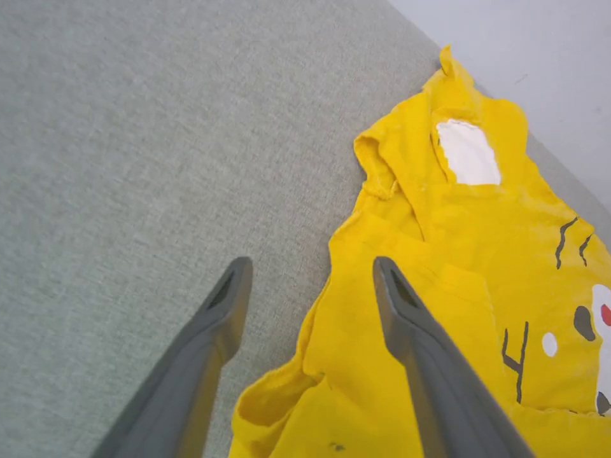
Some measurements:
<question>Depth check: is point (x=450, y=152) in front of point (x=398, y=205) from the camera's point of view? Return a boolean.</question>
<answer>False</answer>
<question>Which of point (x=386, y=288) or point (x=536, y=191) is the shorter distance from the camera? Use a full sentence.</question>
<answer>Of point (x=386, y=288) and point (x=536, y=191), the camera is closer to point (x=386, y=288).</answer>
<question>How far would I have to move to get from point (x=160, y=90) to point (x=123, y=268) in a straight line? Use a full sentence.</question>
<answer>The estimated distance from point (x=123, y=268) to point (x=160, y=90) is 8.9 cm.</answer>
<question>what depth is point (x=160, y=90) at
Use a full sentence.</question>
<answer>Measured from the camera, point (x=160, y=90) is 15.8 cm away.</answer>
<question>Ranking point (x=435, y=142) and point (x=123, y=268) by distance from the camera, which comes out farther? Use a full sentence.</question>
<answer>Ranking point (x=435, y=142) and point (x=123, y=268) by depth, the farther comes out as point (x=435, y=142).</answer>
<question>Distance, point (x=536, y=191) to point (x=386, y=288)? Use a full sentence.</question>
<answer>The distance from point (x=536, y=191) to point (x=386, y=288) is 26.4 cm.</answer>
